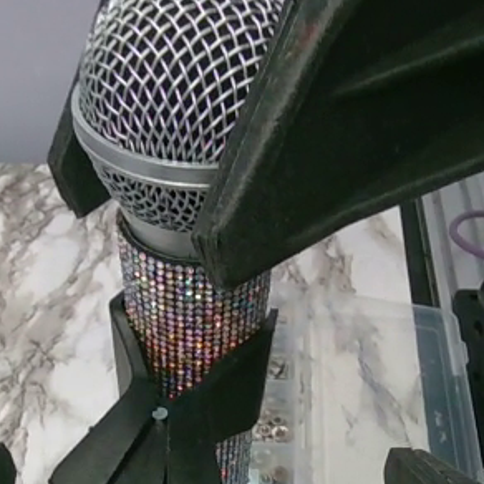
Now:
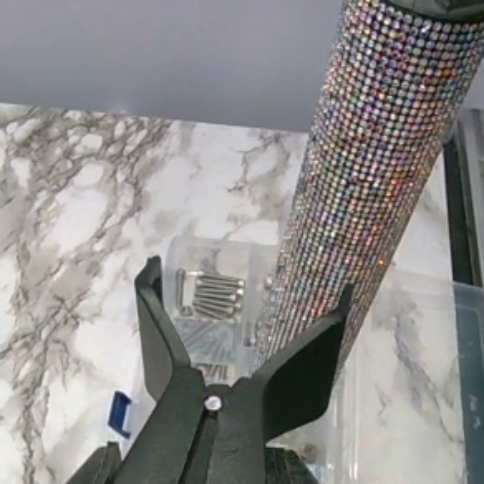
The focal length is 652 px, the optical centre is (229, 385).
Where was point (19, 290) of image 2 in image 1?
out of view
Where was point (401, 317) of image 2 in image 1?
[364, 340]
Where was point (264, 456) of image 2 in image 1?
moved
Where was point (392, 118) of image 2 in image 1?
hidden
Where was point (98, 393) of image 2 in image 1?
[75, 430]
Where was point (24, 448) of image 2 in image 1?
out of view
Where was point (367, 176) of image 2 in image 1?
hidden
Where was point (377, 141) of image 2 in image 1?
hidden
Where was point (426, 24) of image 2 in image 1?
moved
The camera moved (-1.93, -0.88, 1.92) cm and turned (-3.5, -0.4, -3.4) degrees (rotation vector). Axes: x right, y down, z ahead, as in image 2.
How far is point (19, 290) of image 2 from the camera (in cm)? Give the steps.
In image 1: out of view, so can't triangulate
Estimated depth ≈ 53.3 cm
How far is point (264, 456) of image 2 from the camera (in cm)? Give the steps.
In image 1: it moved, so can't triangulate
Estimated depth ≈ 13.3 cm
